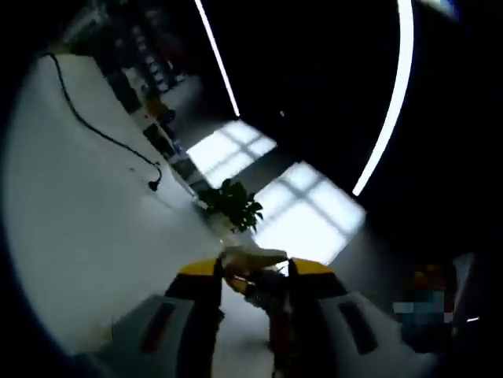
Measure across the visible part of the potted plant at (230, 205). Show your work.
Real size ≈ 26.5 cm
Edge pixels: (220, 221), (243, 187)
Size in the image = √((243 - 220)² + (221 - 187)²) = 41 px
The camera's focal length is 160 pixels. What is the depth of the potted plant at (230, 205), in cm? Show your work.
Depth = focal length · real size / size in the image = 160 · 26.5 / 41 = 103.4 cm
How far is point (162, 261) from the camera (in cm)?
24.3
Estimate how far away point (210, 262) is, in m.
0.098
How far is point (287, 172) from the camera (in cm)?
319.9
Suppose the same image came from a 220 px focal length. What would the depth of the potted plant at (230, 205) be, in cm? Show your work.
Depth = focal length · real size / size in the image = 220 · 26.5 / 41 = 142.2 cm
